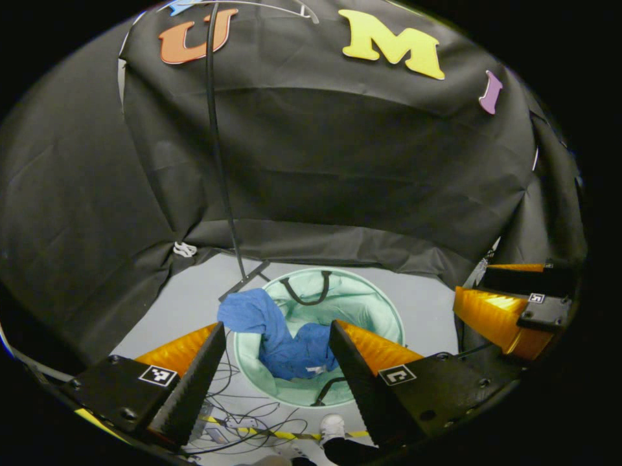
### How far back from the lens is pixel column 225, row 161 (millimeters)? Roughly is fine.
Roughly 625 millimeters.

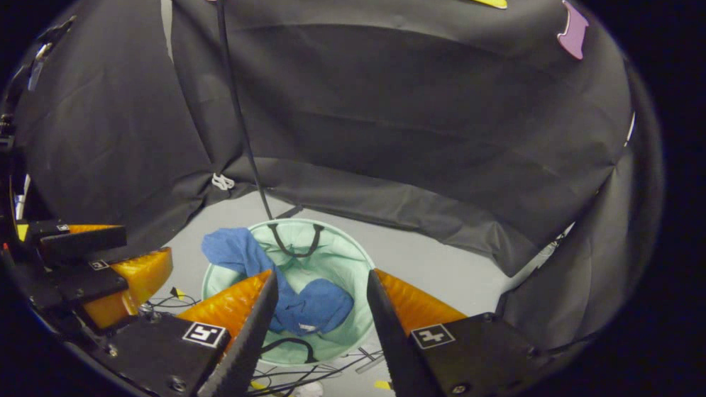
### How far back from the lens is pixel column 190, row 205 (millimeters)? Roughly is fine.
Roughly 921 millimeters.

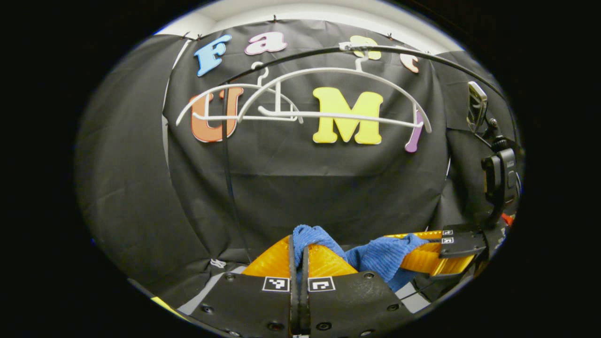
### How far back from the lens is pixel column 402, row 146 (millimeters)? Roughly is fine.
Roughly 624 millimeters.

